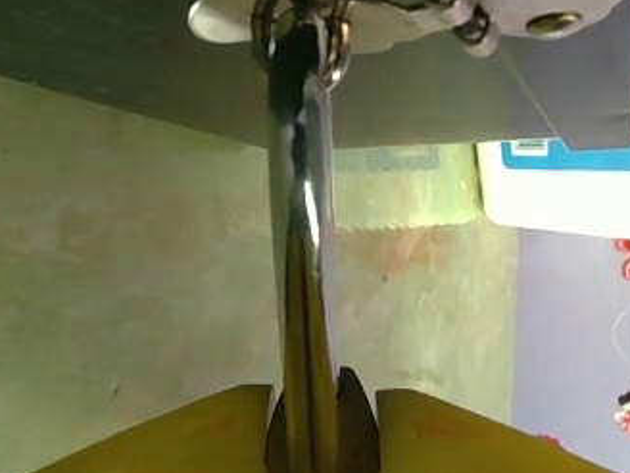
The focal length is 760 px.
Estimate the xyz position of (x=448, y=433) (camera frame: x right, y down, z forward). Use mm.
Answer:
(14, 20, 81)

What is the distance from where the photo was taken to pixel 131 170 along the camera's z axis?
0.145 meters

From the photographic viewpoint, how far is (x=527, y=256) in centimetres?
66.8

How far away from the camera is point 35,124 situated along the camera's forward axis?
12.1 centimetres

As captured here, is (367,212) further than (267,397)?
Yes

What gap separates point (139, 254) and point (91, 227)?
0.016m

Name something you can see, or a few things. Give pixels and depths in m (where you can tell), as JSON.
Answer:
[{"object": "padlock", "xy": [306, 262], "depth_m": 0.074}, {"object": "hasp ring", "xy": [294, 18]}]

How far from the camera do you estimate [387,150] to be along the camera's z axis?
290 mm

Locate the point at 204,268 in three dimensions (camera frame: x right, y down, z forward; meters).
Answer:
(-0.025, 0.007, 0.171)

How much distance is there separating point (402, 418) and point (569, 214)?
0.377 metres

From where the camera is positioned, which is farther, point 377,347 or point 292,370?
point 377,347

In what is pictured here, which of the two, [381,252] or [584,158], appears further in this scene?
[584,158]

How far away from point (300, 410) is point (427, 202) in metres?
0.279

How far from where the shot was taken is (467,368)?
0.438m

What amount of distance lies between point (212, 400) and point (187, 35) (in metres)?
0.045

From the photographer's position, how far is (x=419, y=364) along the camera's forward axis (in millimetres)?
342

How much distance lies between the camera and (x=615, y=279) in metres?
0.640

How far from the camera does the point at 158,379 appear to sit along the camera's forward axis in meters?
0.157
